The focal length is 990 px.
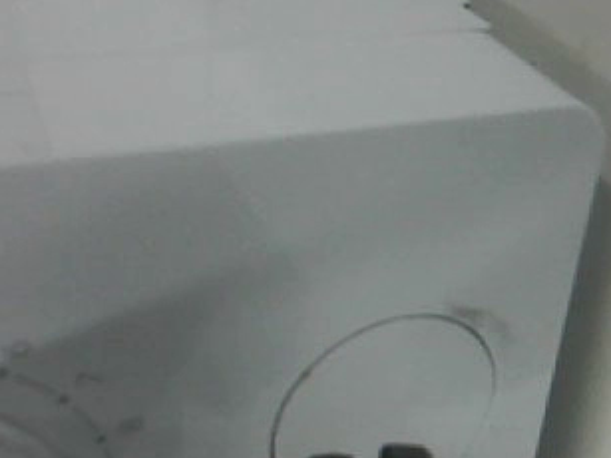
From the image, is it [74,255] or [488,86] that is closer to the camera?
[74,255]

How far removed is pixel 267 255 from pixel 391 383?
1.12 inches

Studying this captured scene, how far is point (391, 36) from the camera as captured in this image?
0.15m

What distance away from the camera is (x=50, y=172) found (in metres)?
0.11

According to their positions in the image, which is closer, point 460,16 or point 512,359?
point 512,359

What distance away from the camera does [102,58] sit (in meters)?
0.13

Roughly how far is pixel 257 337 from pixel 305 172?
0.02 meters

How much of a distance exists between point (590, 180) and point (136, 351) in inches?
2.46

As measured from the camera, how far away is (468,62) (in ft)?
0.47

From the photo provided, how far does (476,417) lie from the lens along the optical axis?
0.463 ft

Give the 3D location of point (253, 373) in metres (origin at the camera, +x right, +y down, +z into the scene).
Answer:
(-0.006, 0.018, 0.124)

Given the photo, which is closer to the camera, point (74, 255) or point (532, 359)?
point (74, 255)

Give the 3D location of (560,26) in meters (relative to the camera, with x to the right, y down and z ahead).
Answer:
(0.043, -0.034, 0.167)

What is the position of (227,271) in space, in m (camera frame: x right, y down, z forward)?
(-0.009, 0.005, 0.116)

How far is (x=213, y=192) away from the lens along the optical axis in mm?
111

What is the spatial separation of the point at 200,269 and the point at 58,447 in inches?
1.07

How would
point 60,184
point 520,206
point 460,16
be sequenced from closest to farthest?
point 60,184 → point 520,206 → point 460,16

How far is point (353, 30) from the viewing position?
156 millimetres

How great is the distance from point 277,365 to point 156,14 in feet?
0.19

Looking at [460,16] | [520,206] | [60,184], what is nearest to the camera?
[60,184]

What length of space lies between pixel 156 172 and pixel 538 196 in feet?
0.16

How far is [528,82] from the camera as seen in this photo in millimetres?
138

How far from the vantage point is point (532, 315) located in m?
0.14
